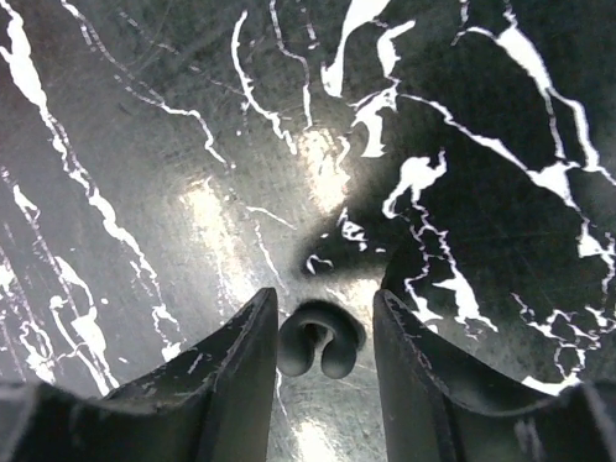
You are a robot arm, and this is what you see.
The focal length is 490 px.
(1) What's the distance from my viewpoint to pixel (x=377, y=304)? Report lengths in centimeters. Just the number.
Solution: 12.8
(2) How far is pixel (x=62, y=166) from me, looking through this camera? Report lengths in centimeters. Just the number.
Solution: 17.9
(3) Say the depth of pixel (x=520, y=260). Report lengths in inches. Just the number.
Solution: 5.1
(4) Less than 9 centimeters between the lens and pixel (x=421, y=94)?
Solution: No
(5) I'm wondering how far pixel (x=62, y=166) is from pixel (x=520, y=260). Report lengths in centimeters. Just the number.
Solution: 15.8
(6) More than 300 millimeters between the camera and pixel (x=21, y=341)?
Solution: No
